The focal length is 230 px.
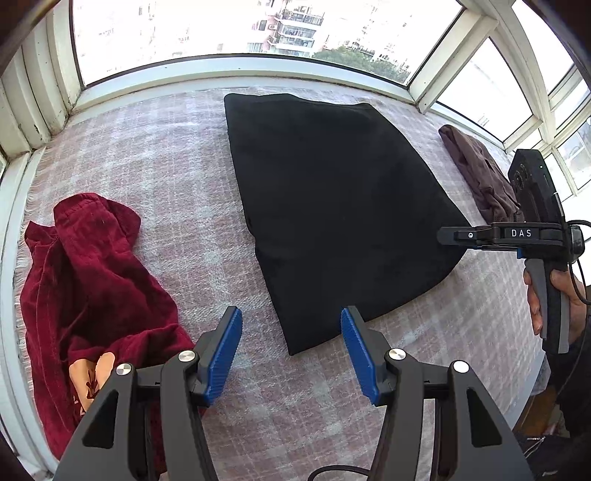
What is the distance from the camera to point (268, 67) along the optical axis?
0.822 feet

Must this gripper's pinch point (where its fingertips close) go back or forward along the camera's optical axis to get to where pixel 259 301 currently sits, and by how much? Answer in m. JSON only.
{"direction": "forward", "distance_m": 0.027}

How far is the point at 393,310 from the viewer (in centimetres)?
18.0

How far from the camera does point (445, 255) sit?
0.209m

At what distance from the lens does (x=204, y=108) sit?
8.29 inches

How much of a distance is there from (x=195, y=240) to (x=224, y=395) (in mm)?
114

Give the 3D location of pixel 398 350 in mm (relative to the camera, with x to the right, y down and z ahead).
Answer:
(41, 39, 76)

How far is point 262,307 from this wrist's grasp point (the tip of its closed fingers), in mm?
33

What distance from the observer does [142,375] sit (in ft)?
0.207

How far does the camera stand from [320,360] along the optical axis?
0.497ft

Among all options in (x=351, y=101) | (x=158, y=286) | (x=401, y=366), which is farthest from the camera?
(x=351, y=101)

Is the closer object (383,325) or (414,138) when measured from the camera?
(383,325)

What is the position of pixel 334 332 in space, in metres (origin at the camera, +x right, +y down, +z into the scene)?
(0.031, 0.060, 0.157)

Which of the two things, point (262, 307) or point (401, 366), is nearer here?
point (401, 366)

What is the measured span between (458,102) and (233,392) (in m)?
0.822

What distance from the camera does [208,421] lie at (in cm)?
11.6

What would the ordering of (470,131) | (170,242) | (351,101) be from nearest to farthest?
(170,242), (351,101), (470,131)

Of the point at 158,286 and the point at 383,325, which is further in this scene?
the point at 383,325

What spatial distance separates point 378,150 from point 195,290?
229 mm

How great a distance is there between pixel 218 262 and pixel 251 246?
2.8 centimetres

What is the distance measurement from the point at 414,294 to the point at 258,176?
176mm

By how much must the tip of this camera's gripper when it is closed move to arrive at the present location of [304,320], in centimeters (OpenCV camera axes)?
(0.9, 1.4, 2.4)

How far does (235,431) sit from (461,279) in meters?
0.284

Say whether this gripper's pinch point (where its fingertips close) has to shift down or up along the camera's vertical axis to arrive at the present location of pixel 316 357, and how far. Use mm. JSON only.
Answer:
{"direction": "down", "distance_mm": 43}

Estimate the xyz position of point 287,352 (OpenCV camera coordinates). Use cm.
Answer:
(-0.3, 7.2, 14.9)

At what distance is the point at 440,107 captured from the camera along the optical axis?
424mm

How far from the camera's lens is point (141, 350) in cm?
8.4
